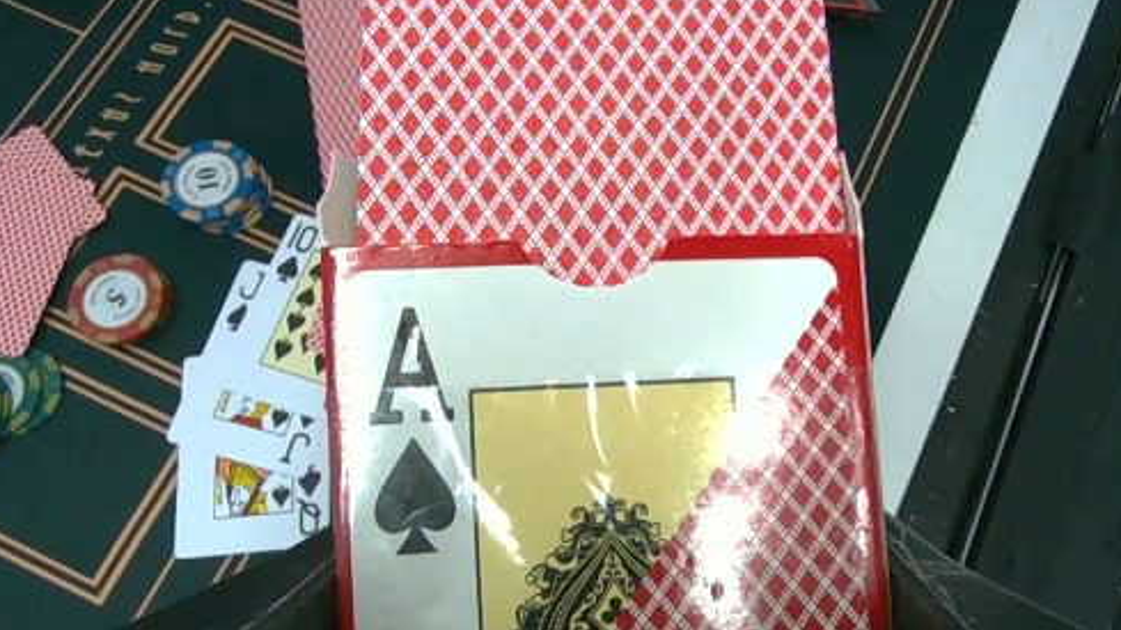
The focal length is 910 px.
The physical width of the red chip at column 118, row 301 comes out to 4.0 centimeters.
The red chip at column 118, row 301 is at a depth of 38.3 centimeters.
